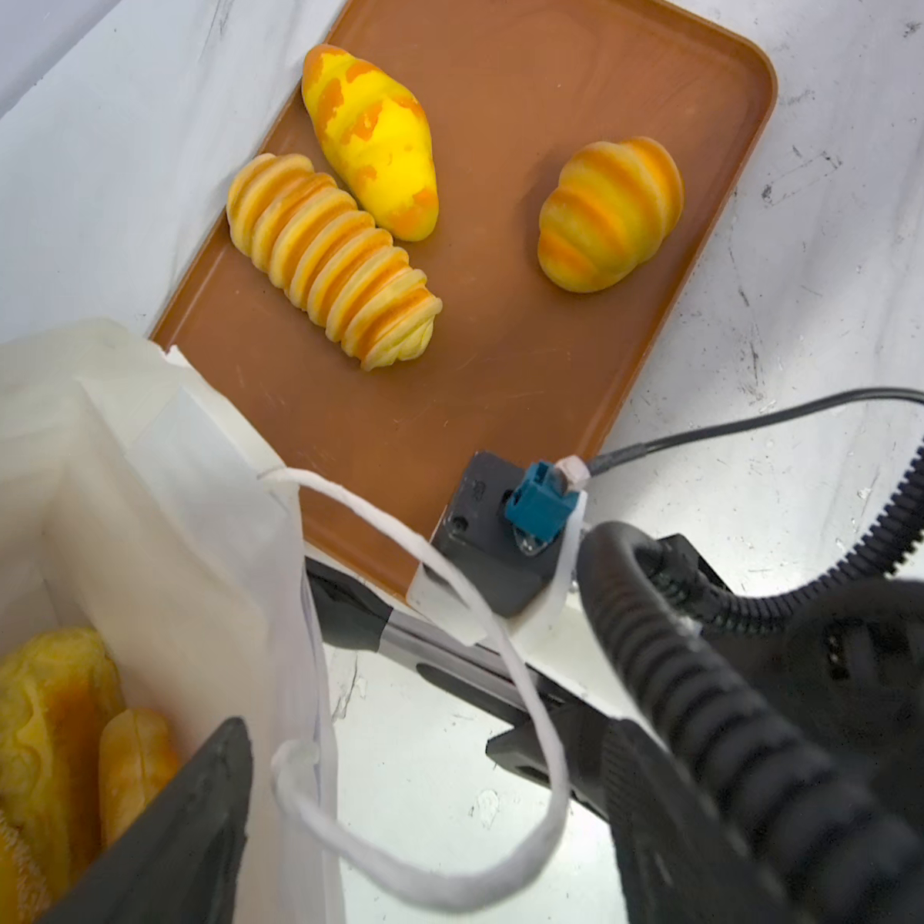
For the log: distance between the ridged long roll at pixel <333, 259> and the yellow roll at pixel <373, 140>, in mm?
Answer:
73 mm
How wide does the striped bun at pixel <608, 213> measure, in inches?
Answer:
3 in
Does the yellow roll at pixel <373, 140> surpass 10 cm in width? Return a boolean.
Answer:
False
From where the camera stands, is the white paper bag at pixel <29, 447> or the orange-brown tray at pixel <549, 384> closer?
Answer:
The white paper bag
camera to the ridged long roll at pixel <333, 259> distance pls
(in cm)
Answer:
28 cm
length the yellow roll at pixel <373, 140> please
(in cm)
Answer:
12 cm
